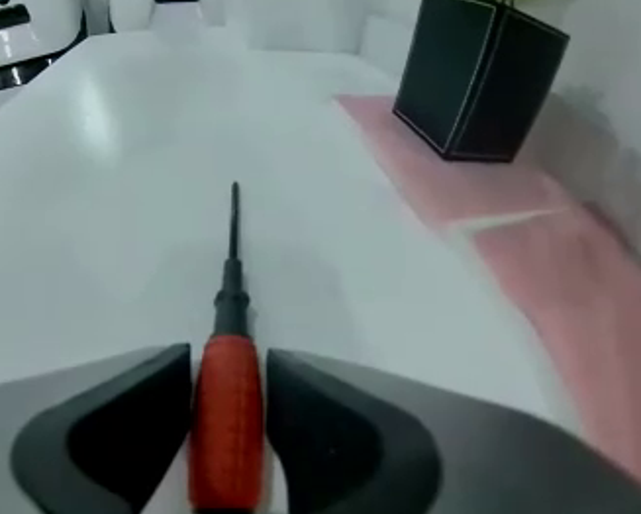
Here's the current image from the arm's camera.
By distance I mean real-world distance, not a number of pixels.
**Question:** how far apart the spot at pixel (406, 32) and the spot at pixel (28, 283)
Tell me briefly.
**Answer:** Close to 22.2 in.

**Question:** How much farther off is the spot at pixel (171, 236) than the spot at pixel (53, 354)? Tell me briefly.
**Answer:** by 2.2 in

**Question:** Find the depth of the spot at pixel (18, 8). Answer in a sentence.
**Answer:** I'd estimate 18.0 in.

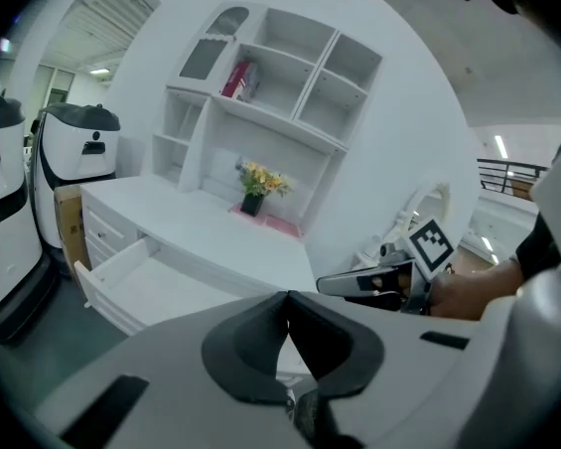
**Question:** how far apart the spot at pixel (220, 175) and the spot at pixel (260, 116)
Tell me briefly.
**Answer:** Close to 17.4 in.

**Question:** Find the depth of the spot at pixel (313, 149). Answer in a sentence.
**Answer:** I'd estimate 33.4 in.

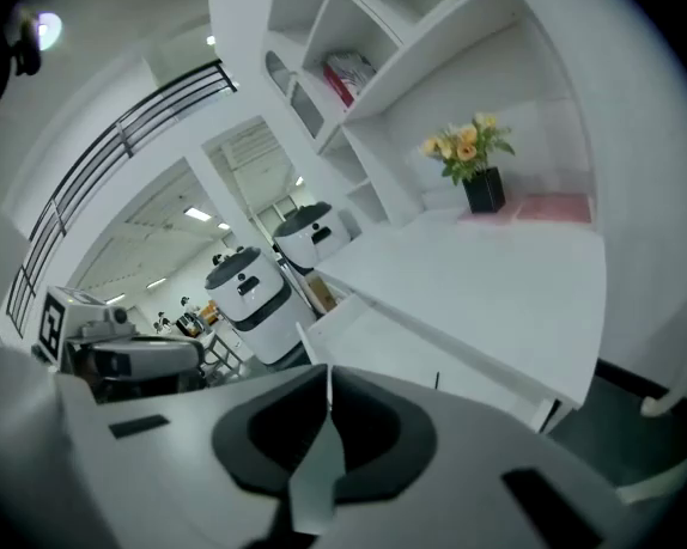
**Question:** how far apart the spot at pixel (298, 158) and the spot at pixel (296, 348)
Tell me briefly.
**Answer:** Close to 72.1 in.

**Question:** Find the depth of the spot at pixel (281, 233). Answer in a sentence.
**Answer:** I'd estimate 53.7 in.

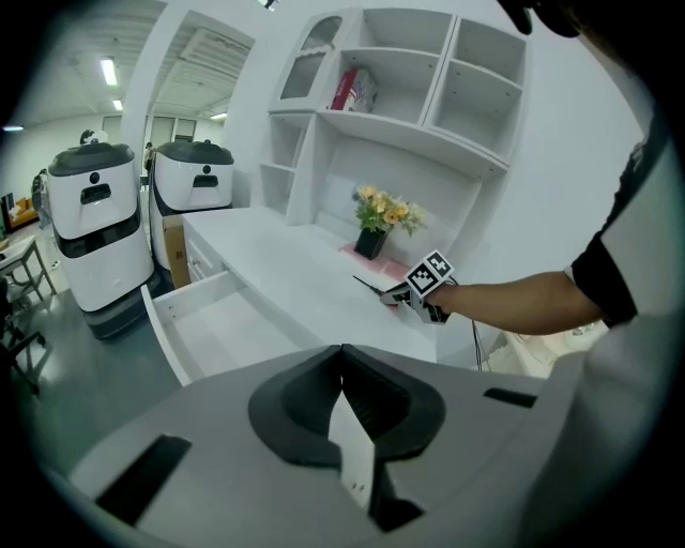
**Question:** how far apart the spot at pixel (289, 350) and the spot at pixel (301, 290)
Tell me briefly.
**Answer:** Close to 6.3 in.

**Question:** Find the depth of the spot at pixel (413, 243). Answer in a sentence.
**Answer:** I'd estimate 28.7 in.

